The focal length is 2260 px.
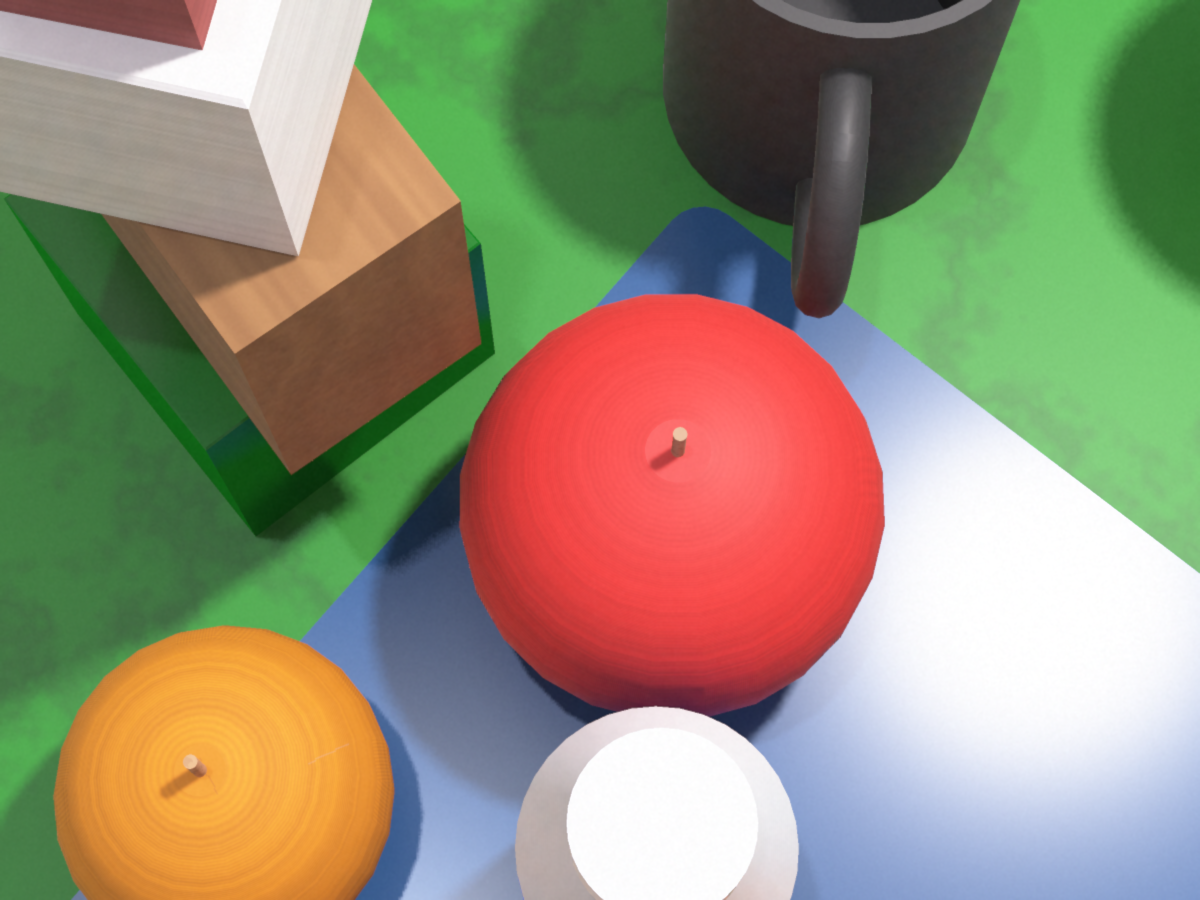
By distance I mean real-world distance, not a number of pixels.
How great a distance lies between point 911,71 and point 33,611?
21.2cm

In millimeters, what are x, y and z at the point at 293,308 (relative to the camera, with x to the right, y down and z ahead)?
(-48, -22, 351)

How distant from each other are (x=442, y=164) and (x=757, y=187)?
71mm

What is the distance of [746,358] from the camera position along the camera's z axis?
415 millimetres

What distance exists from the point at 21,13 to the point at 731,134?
196 millimetres

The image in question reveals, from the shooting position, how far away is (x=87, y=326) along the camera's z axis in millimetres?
491

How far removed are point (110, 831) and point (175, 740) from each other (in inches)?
0.79

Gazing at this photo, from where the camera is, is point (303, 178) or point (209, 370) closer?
point (303, 178)

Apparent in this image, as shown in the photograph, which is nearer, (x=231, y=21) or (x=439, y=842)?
(x=231, y=21)

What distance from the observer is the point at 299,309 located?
35.1cm

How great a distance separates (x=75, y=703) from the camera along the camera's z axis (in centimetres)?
46.8

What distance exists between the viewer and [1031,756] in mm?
465

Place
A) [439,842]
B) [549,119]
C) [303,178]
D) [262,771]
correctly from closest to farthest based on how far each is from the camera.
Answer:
[303,178] < [262,771] < [439,842] < [549,119]

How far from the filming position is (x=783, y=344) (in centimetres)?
42.3

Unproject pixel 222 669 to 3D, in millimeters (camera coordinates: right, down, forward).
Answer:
(-69, 40, 415)

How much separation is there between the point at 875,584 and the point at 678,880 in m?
0.137

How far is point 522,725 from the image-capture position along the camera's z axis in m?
0.466

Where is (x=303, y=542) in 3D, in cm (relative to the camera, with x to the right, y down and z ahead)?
(-6.3, 2.0, 47.8)

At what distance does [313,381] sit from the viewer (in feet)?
1.252

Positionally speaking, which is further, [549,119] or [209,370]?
[549,119]

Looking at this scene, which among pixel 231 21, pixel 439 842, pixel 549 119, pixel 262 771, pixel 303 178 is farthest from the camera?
pixel 549 119

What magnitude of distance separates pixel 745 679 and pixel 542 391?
6.5cm

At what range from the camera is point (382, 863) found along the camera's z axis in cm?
45.8
